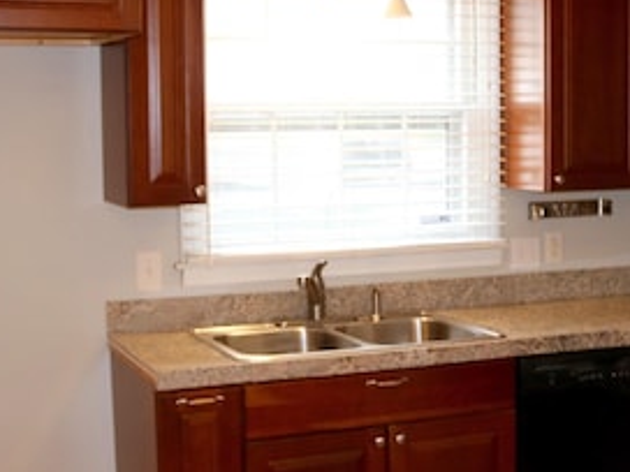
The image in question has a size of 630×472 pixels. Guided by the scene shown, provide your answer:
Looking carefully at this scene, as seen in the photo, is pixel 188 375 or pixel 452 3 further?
pixel 452 3

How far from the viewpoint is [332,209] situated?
13.4 ft

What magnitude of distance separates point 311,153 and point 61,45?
2.69ft

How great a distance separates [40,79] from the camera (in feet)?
12.4

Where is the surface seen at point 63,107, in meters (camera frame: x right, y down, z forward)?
(-0.72, -0.37, 3.79)

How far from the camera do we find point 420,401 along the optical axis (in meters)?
3.55

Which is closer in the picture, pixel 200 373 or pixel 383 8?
pixel 200 373

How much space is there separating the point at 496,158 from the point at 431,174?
23 centimetres

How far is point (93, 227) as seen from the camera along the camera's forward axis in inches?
151

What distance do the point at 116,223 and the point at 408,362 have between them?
3.24 feet

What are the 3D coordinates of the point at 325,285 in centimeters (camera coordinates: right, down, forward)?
(3, 16, 402)

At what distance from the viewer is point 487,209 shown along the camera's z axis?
4286 millimetres

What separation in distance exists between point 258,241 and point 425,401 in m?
0.79

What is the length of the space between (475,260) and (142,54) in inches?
54.5

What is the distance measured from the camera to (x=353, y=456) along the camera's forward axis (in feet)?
11.5

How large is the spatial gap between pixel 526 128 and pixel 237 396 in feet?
4.53

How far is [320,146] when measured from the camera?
4.04 meters

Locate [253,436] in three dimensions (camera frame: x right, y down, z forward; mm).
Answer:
(-160, 527, 3397)

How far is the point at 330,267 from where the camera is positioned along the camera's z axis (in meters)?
4.09

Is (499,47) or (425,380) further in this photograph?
(499,47)

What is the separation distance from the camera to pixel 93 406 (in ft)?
12.8
